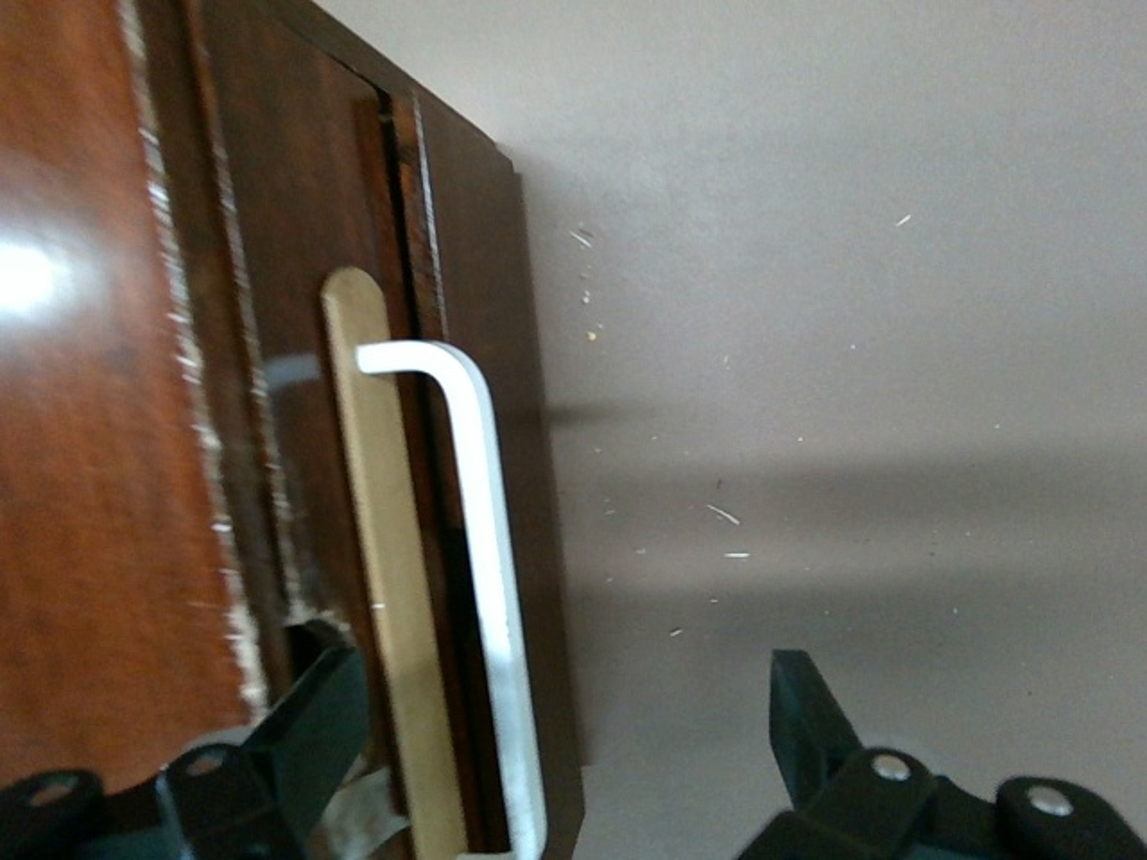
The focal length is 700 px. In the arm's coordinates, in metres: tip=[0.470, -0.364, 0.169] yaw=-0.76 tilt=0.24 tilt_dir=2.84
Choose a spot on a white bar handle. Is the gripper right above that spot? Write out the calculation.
White bar handle: pixel (493, 574)
Spot straight below the gripper: (635, 497)
Error right in the image ≈ -0.017 m
Error up in the image ≈ 0.021 m (measured parallel to the ground, though from here the point appears below the landing spot)
Image right, in the arm's axes = (cos(yaw), sin(yaw)) = (cos(-0.76), sin(-0.76)) = (0.725, -0.689)
Image up, in the arm's axes = (-sin(yaw), cos(yaw)) = (0.689, 0.725)
Move = error right * image right + error up * image up = -0.017 * (0.725, -0.689) + 0.021 * (0.689, 0.725) = (0.002, 0.027) m
Target = tip + move = (0.470, -0.364) + (0.002, 0.027) = (0.472, -0.337) m
Distance to move = sqrt(0.002^2 + 0.027^2) = 0.027 m
Lined up (within 0.02 m)? 0.027 >= 0.02, so no
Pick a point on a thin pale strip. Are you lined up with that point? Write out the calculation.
Thin pale strip: pixel (386, 593)
Spot straight below the gripper: (635, 497)
Error right in the image ≈ -0.040 m
Error up in the image ≈ 0.022 m (measured parallel to the ground, though from here the point appears below the landing spot)
Image right, in the arm's axes = (cos(yaw), sin(yaw)) = (cos(-0.76), sin(-0.76)) = (0.725, -0.689)
Image up, in the arm's axes = (-sin(yaw), cos(yaw)) = (0.689, 0.725)
Move = error right * image right + error up * image up = -0.040 * (0.725, -0.689) + 0.022 * (0.689, 0.725) = (-0.014, 0.044) m
Target = tip + move = (0.470, -0.364) + (-0.014, 0.044) = (0.456, -0.320) m
Distance to move = sqrt((-0.014)^2 + 0.044^2) = 0.046 m
Lined up (within 0.02 m)? 0.046 >= 0.02, so no
